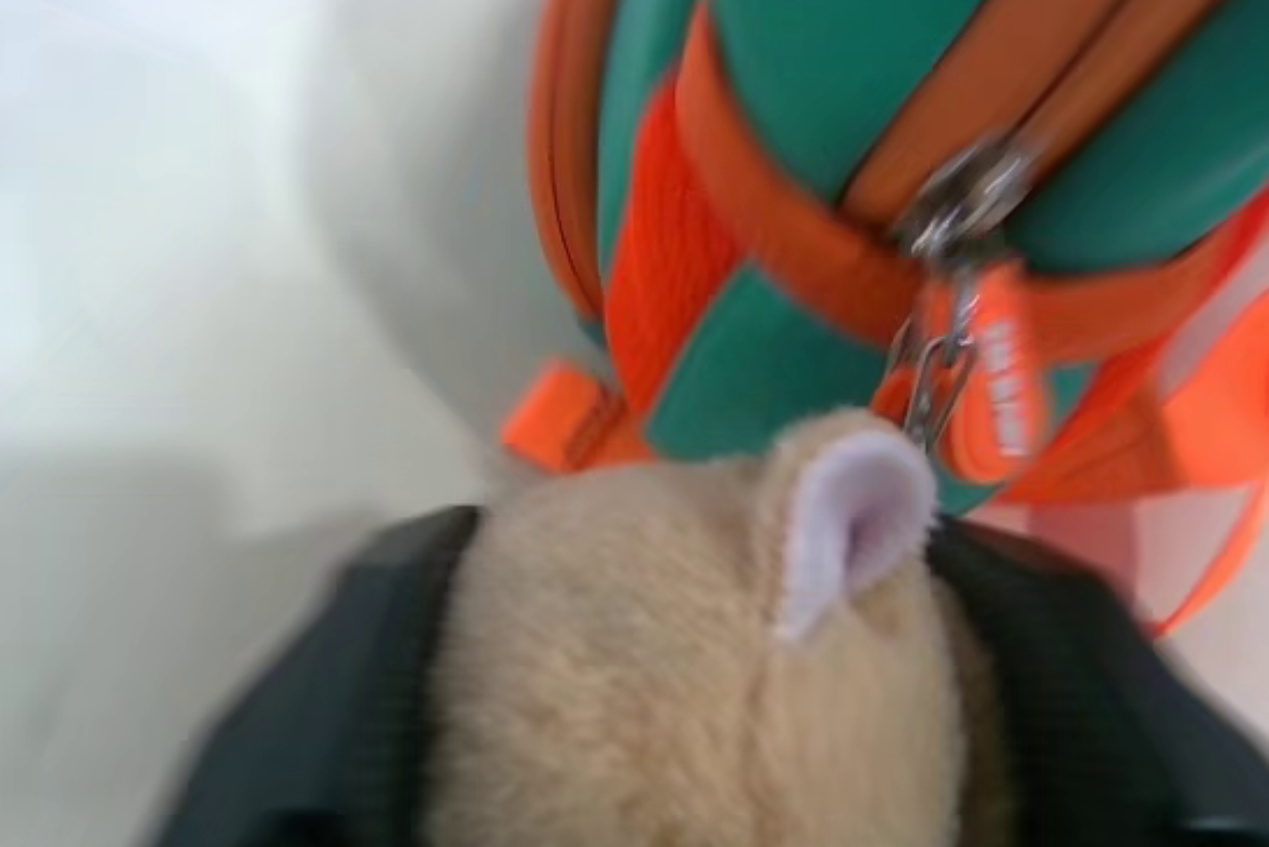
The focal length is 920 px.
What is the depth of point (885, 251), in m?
0.09
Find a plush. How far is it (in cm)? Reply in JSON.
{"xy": [718, 815], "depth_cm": 6.3}
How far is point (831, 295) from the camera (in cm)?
9.5
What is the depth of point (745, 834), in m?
0.06
